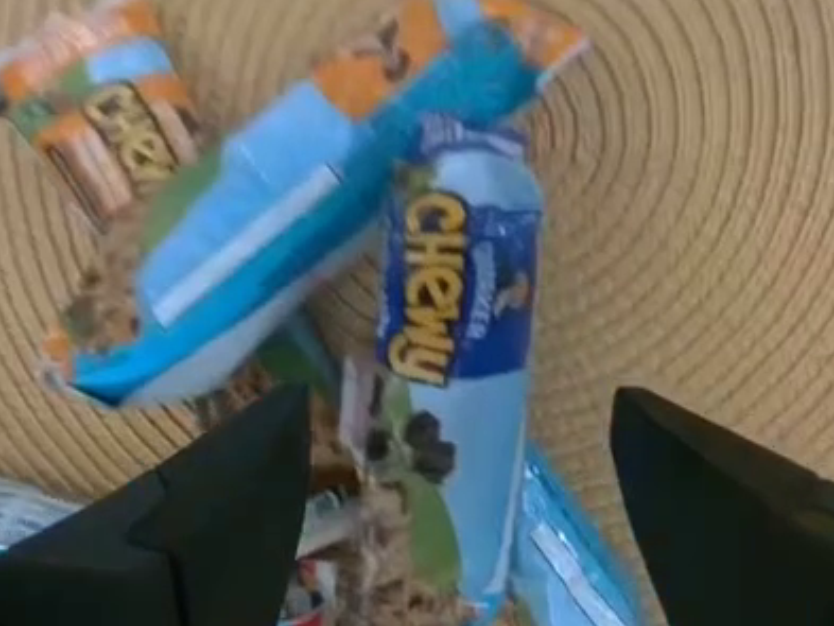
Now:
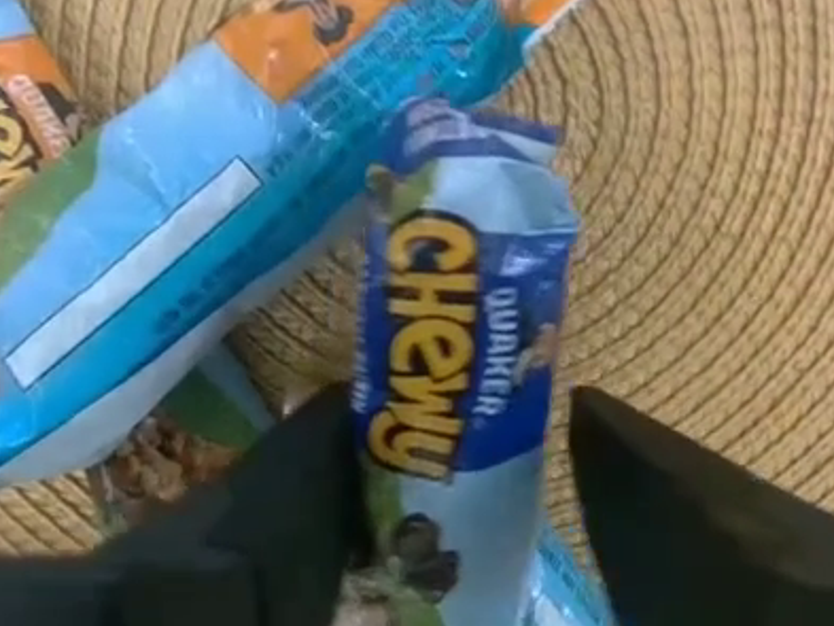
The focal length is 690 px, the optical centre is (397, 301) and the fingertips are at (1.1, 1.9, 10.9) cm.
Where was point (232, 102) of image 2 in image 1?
[320, 122]
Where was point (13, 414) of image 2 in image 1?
[153, 349]
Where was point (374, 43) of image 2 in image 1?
[426, 80]
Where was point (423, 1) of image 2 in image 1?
[462, 49]
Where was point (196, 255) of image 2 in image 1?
[291, 232]
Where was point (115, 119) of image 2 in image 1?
[233, 134]
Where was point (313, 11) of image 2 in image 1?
[381, 57]
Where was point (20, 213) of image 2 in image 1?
[164, 199]
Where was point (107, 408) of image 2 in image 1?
[222, 344]
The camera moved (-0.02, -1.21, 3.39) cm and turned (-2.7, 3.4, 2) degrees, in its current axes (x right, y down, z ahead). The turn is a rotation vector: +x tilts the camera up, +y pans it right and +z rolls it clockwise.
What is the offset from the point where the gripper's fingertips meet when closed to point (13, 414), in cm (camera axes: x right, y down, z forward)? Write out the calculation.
In image 1: (153, 349)
Lens distortion: small
With the camera's turn undone = (153, 349) rotated by (2.7, -3.4, -2) degrees = (108, 327)
Parallax in x = 108 - 13 = 95 px
Pixels from centre = 108 - 397 = -289 px
Depth = (focal length * move right - pixels from centre * move ahead) / parallax = (690 * (-0.02) - (-289) * 3.39) / 95 = (-13.8 - (-979.71)) / 95 = 965.91 / 95 = 10.2 cm
Right of the camera = (x - centre x) * depth / focal length = (13 - 397) * 10.2 / 690 = -5.7 cm
Down from the camera = (y - centre y) * depth / focal length = (414 - 301) * 10.2 / 690 = 1.7 cm
Offset = (right, down, depth) - fingertips = (-5.7, 1.7, 10.2) - (1.1, 1.9, 10.9) = (-6.8, -0.2, -0.7) cm
Would the fingertips close on that exact spot? no
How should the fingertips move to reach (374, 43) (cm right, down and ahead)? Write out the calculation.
In image 1: (426, 80)
Lens distortion: small
With the camera's turn undone = (426, 80) rotated by (2.7, -3.4, -2) degrees = (377, 43)
Parallax in x = 377 - 374 = 3 px, too small to triangulate
Depth by eye ≈ 10.2 cm
Right of the camera = (x - centre x) * depth / focal length = (374 - 397) * 10.2 / 690 = -0.3 cm
Down from the camera = (y - centre y) * depth / focal length = (43 - 301) * 10.2 / 690 = -3.8 cm
Offset = (right, down, depth) - fingertips = (-0.3, -3.8, 10.2) - (1.1, 1.9, 10.9) = (-1.4, -5.7, -0.7) cm
Would the fingertips close on that exact spot? no
